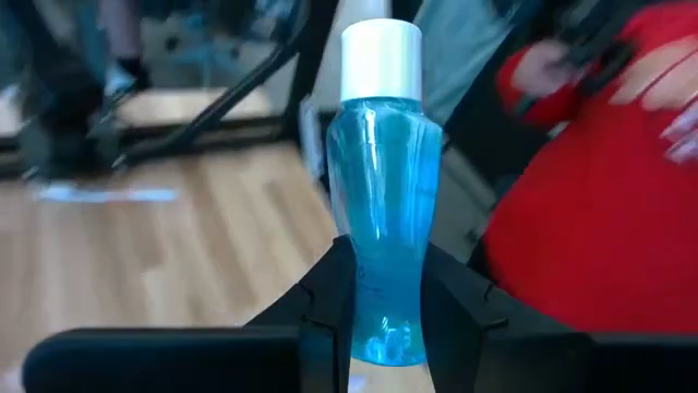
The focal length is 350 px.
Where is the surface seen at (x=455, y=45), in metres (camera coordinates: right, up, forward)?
(0.690, 1.024, 2.334)

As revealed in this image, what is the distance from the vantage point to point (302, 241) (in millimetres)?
594

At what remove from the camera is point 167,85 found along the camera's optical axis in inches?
78.03

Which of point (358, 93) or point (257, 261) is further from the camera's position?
point (257, 261)

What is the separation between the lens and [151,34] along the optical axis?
2.043 metres

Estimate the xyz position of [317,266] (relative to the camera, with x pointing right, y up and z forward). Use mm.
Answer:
(-8, -16, 84)

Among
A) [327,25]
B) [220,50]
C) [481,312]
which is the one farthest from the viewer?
[220,50]

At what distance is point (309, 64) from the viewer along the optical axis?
0.610m

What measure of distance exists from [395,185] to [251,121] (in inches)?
27.13

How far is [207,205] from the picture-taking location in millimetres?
581

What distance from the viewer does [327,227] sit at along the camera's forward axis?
0.634 meters

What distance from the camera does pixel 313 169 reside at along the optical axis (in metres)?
0.704

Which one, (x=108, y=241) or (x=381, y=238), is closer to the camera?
(x=381, y=238)

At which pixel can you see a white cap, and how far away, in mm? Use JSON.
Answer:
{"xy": [381, 57], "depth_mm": 94}

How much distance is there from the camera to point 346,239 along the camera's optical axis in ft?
0.332

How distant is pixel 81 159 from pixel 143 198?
0.102m

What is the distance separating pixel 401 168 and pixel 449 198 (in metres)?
2.308

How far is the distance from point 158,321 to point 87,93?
0.313 m
